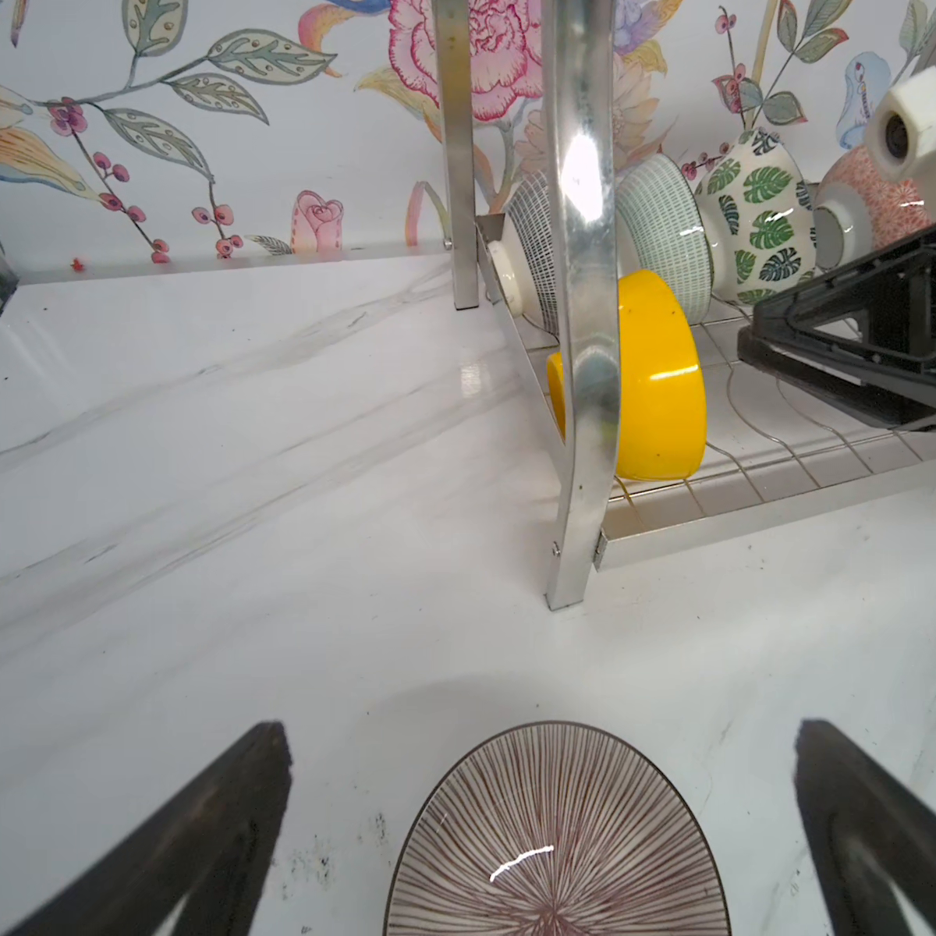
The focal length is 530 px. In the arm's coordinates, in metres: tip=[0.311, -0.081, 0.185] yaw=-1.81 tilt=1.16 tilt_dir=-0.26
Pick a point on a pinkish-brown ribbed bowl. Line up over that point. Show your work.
Pinkish-brown ribbed bowl: at (555, 843)
Spot straight below the gripper: (520, 851)
Offset right in the picture ≈ 0.015 m
Offset up in the picture ≈ 0.003 m
Picture right, in the arm's axes = (cos(yaw), sin(yaw)) = (cos(-1.81), sin(-1.81)) = (-0.237, -0.972)
Picture up, in the arm's axes = (-sin(yaw), cos(yaw)) = (0.972, -0.237)
Move = offset right × picture right + offset up × picture up = 0.015 × (-0.237, -0.972) + 0.003 × (0.972, -0.237) = (-0.001, -0.015) m
Goal = tip + move = (0.311, -0.081) + (-0.001, -0.015) = (0.310, -0.096) m
Length of the move = √((-0.001)² + (-0.015)²) = 0.015 m
Lined up already (within 0.02 m)? 0.015 < 0.02, so yes
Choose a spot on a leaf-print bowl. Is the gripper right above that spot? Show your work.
Leaf-print bowl: at (758, 219)
Spot straight below the gripper: (520, 851)
Offset right in the picture ≈ 0.149 m
Offset up in the picture ≈ 0.311 m
Picture right, in the arm's axes = (cos(yaw), sin(yaw)) = (cos(-1.81), sin(-1.81)) = (-0.237, -0.972)
Picture up, in the arm's axes = (-sin(yaw), cos(yaw)) = (0.972, -0.237)
Move = offset right × picture right + offset up × picture up = 0.149 × (-0.237, -0.972) + 0.311 × (0.972, -0.237) = (0.267, -0.219) m
Goal = tip + move = (0.311, -0.081) + (0.267, -0.219) = (0.578, -0.300) m
Length of the move = √(0.267² + (-0.219)²) = 0.345 m
Lined up (within 0.02 m)? 0.345 ≥ 0.02, so no
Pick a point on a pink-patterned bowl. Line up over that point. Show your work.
Pink-patterned bowl: at (871, 203)
Spot straight below the gripper: (520, 851)
Offset right in the picture ≈ 0.247 m
Offset up in the picture ≈ 0.354 m
Picture right, in the arm's axes = (cos(yaw), sin(yaw)) = (cos(-1.81), sin(-1.81)) = (-0.237, -0.972)
Picture up, in the arm's axes = (-sin(yaw), cos(yaw)) = (0.972, -0.237)
Move = offset right × picture right + offset up × picture up = 0.247 × (-0.237, -0.972) + 0.354 × (0.972, -0.237) = (0.286, -0.324) m
Goal = tip + move = (0.311, -0.081) + (0.286, -0.324) = (0.597, -0.405) m
Length of the move = √(0.286² + (-0.324)²) = 0.432 m
Lined up already (within 0.02 m)? 0.432 ≥ 0.02, so no
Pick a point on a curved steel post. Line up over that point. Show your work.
Curved steel post: at (584, 324)
Spot straight below the gripper: (520, 851)
Offset right in the picture ≈ 0.016 m
Offset up in the picture ≈ 0.125 m
Picture right, in the arm's axes = (cos(yaw), sin(yaw)) = (cos(-1.81), sin(-1.81)) = (-0.237, -0.972)
Picture up, in the arm's axes = (-sin(yaw), cos(yaw)) = (0.972, -0.237)
Move = offset right × picture right + offset up × picture up = 0.016 × (-0.237, -0.972) + 0.125 × (0.972, -0.237) = (0.118, -0.045) m
Goal = tip + move = (0.311, -0.081) + (0.118, -0.045) = (0.429, -0.126) m
Length of the move = √(0.118² + (-0.045)²) = 0.126 m
Lined up already (within 0.02 m)? 0.126 ≥ 0.02, so no
